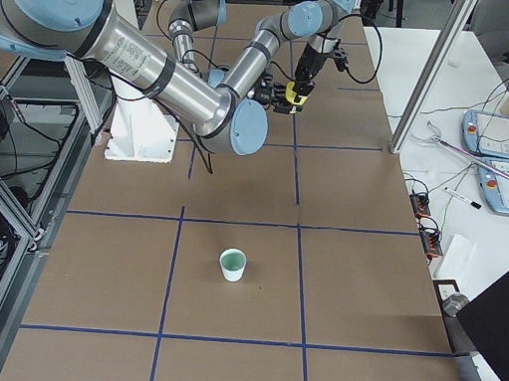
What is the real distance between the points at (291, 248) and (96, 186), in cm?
73.5
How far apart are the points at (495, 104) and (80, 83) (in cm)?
183.5
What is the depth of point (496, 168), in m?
1.49
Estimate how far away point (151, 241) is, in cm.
120.4
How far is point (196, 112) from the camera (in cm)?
75.6
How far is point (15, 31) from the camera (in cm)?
61.6
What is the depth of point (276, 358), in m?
0.98
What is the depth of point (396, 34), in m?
2.18
